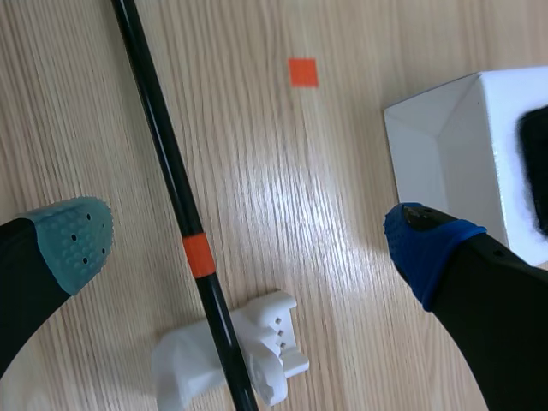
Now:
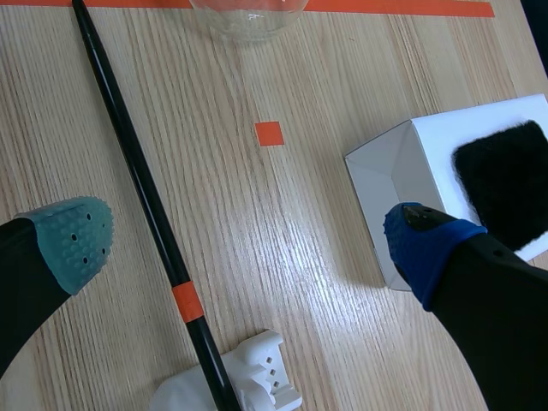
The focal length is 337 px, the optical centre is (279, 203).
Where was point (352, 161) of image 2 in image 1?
[393, 116]
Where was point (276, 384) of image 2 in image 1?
[282, 344]
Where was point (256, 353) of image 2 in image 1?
[267, 314]
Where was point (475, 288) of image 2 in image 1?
on the gripper
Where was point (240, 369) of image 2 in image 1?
[249, 330]
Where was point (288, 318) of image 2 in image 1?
[302, 279]
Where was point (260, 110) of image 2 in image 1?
[296, 42]
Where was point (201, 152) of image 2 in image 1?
[224, 86]
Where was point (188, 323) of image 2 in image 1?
[198, 278]
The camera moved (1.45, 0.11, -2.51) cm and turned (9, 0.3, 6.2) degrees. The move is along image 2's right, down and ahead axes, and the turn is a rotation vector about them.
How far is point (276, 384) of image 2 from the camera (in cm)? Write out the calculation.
Same point in image 1: (282, 344)
Lens distortion: small
Corrected for the turn = (282, 344) rotated by (-9, -0.3, -6.2) degrees = (300, 410)
Shift in y = 410 − 384 = 26 px
Pixels from centre = 410 − 203 = 207 px
Depth = (focal length × move down − pixels from centre × move ahead) ÷ shift = (337 × 0.11 − 207 × (-2.51)) ÷ 26 = (37.07 − (-519.57)) ÷ 26 = 556.64 ÷ 26 = 21.4 cm
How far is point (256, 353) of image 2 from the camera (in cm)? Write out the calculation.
Same point in image 1: (267, 314)
Lens distortion: small
Corrected for the turn = (267, 314) rotated by (-9, -0.3, -6.2) degrees = (280, 377)
Shift in x = 280 − 256 = 24 px
Pixels from centre = 280 − 279 = 1 px
Depth = (focal length × move right − pixels from centre × move ahead) ÷ shift = (337 × 1.45 − 1 × (-2.51)) ÷ 24 = (488.65 − (-2.51)) ÷ 24 = 491.16 ÷ 24 = 20.5 cm
